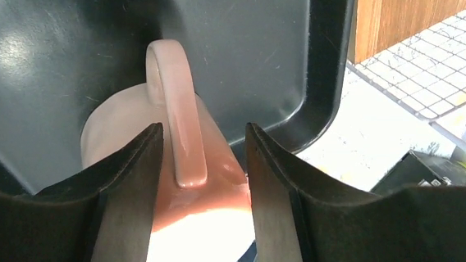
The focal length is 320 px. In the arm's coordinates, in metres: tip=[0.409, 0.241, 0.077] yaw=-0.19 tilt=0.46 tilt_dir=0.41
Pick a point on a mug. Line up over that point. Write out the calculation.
Mug: pixel (203, 232)
Going straight down, the gripper lands at: (203, 126)
Offset right in the image: about -0.012 m
Offset up in the image: about -0.035 m
Image right, in the arm's axes = (cos(yaw), sin(yaw)) = (cos(-0.19), sin(-0.19)) = (0.982, -0.189)
Image up, in the arm's axes = (-sin(yaw), cos(yaw)) = (0.189, 0.982)
Move = offset right * image right + offset up * image up = -0.012 * (0.982, -0.189) + (-0.035) * (0.189, 0.982) = (-0.018, -0.032) m
New position = tip + move = (0.409, 0.241) + (-0.018, -0.032) = (0.391, 0.209) m
Length of the move = sqrt((-0.018)^2 + (-0.032)^2) = 0.037 m
Lined up already (within 0.02 m)? 0.037 >= 0.02, so no
